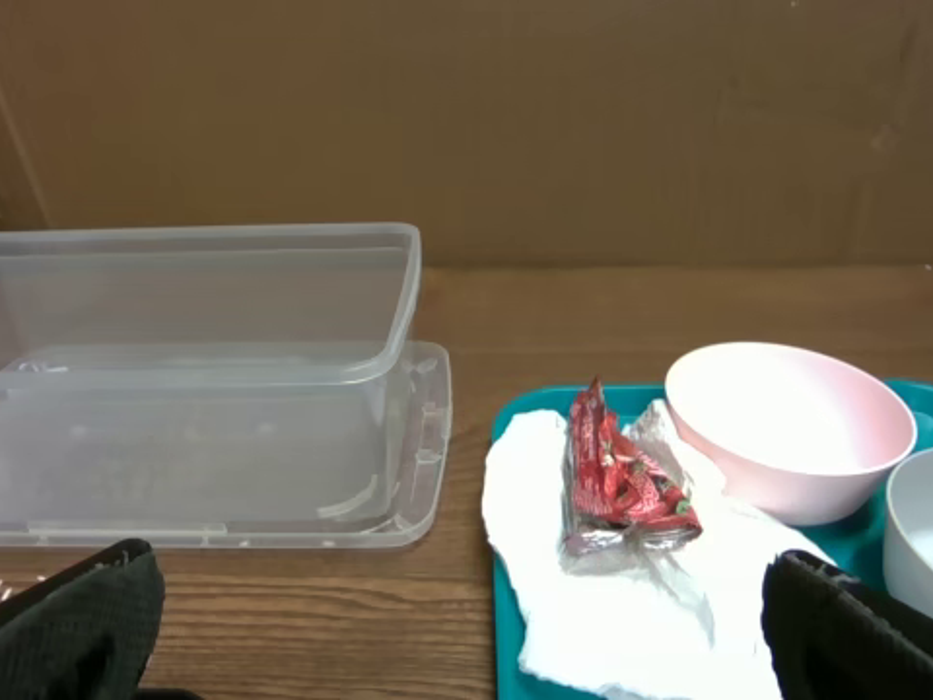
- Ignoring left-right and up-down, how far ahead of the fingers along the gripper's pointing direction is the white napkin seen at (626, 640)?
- 10.4cm
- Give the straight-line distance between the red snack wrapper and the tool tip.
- 22.3cm
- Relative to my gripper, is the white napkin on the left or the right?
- right
